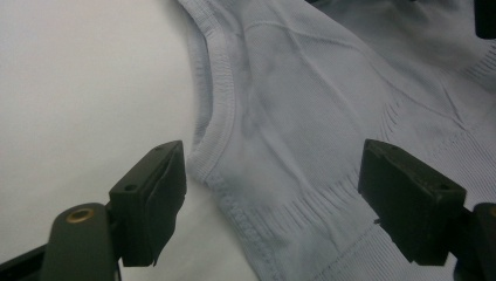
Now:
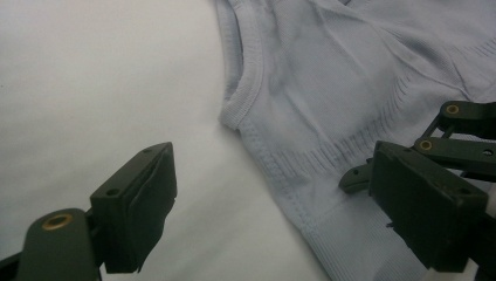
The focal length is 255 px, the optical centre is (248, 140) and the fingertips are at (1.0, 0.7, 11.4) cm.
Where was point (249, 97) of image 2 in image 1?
[218, 146]
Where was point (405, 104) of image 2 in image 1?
[396, 136]
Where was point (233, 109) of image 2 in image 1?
[199, 161]
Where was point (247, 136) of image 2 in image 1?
[216, 191]
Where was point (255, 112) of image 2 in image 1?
[225, 163]
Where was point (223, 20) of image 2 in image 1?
[194, 52]
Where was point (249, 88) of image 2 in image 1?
[218, 135]
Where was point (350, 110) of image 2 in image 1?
[334, 152]
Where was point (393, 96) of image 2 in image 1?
[383, 127]
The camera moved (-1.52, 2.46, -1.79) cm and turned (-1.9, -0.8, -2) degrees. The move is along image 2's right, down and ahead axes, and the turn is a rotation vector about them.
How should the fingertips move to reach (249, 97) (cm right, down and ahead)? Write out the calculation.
Same point in image 1: (218, 146)
Lens distortion: small
Without the rotation = (218, 146) rotated by (1.9, 0.8, 2) degrees = (222, 137)
Shift in y = 137 − 97 = 40 px
Pixels from centre = 137 − 140 = -3 px
Depth = (focal length × move down − pixels from centre × move ahead) / shift = (255 × 2.46 − (-3) × (-1.79)) / 40 = (627.3 − 5.37) / 40 = 621.93 / 40 = 15.5 cm
Right of the camera = (x − centre x) × depth / focal length = (249 − 248) × 15.5 / 255 = 0.1 cm
Down from the camera = (y − centre y) × depth / focal length = (97 − 140) × 15.5 / 255 = -2.6 cm
Offset = (right, down, depth) − fingertips = (0.1, -2.6, 15.5) − (1.0, 0.7, 11.4) = (-0.9, -3.3, 4.1) cm
Between the fingers? no
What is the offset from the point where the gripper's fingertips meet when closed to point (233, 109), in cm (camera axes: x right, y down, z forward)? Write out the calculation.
Same point in image 1: (199, 161)
Lens distortion: small
Without the rotation = (199, 161) rotated by (1.9, 0.8, 2) degrees = (202, 151)
Shift in y = 151 − 109 = 42 px
Pixels from centre = 151 − 140 = 11 px
Depth = (focal length × move down − pixels from centre × move ahead) / shift = (255 × 2.46 − 11 × (-1.79)) / 42 = (627.3 − (-19.69)) / 42 = 646.99 / 42 = 15.4 cm
Right of the camera = (x − centre x) × depth / focal length = (233 − 248) × 15.4 / 255 = -0.9 cm
Down from the camera = (y − centre y) × depth / focal length = (109 − 140) × 15.4 / 255 = -1.9 cm
Offset = (right, down, depth) − fingertips = (-0.9, -1.9, 15.4) − (1.0, 0.7, 11.4) = (-1.9, -2.6, 4.0) cm
Between the fingers? no
